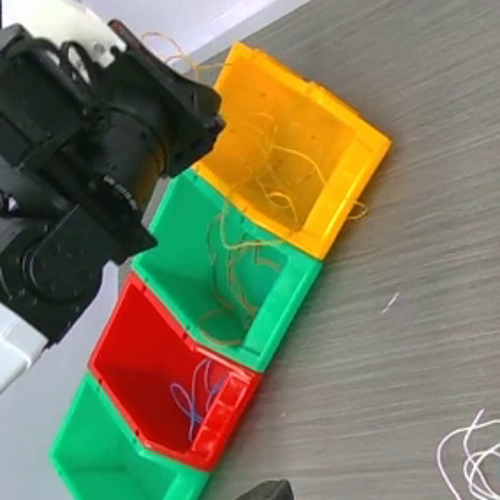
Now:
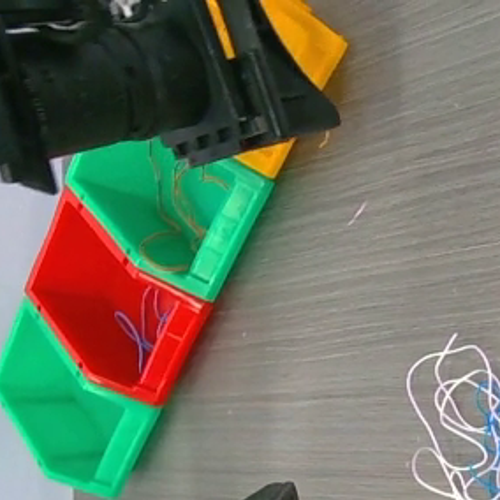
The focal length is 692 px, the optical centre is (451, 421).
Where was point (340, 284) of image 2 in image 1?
[375, 366]
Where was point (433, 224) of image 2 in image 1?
[460, 311]
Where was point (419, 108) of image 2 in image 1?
[447, 210]
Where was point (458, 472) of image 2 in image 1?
out of view
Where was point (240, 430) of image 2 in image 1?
out of view
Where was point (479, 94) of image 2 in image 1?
out of view
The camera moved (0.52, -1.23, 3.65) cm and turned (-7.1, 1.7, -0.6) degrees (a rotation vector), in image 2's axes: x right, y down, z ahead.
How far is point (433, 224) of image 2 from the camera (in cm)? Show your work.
Match in image 1: (460, 311)
Lens distortion: small
With the camera's turn undone = (460, 311) rotated by (7.1, -1.7, 0.6) degrees = (441, 221)
Shift in x = 441 - 433 = 8 px, too small to triangulate
Estimated depth ≈ 50.9 cm
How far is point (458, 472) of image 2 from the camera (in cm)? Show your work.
Match in image 1: out of view, so can't triangulate
Estimated depth ≈ 50.6 cm
